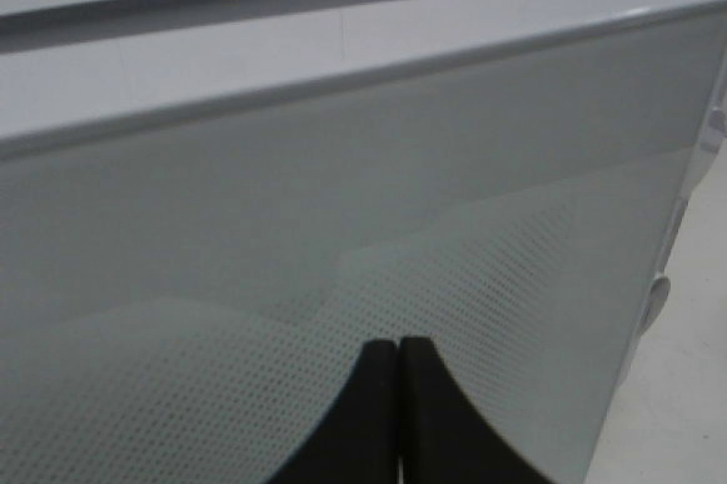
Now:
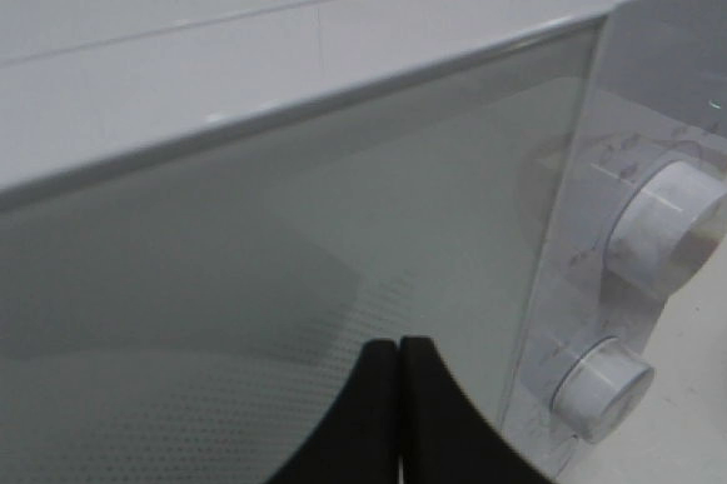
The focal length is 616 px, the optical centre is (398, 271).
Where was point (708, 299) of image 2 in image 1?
[716, 272]
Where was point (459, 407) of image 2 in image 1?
on the gripper
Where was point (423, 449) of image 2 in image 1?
on the gripper
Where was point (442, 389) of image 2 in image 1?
on the gripper
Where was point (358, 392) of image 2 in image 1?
on the gripper
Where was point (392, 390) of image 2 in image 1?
on the gripper
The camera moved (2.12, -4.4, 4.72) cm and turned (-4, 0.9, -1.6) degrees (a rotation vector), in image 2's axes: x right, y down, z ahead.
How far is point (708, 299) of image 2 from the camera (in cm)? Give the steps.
In image 1: (716, 272)
Lens distortion: small
Corrected for the turn = (716, 272) rotated by (4, -0.9, 1.6) degrees = (705, 238)
Parallax in y = 238 - 299 = -61 px
Pixels from centre = 238 - 271 = -33 px
Depth = (focal length * move down - pixels from centre * move ahead) / parallax = (616 * (-4.4) - (-33) * 4.72) / (-61) = (-2710.4 - (-155.76)) / (-61) = -2554.64 / (-61) = 41.9 cm
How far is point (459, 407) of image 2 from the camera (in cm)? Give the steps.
In image 1: it moves with the camera, so can't triangulate
Estimated depth ≈ 9.1 cm
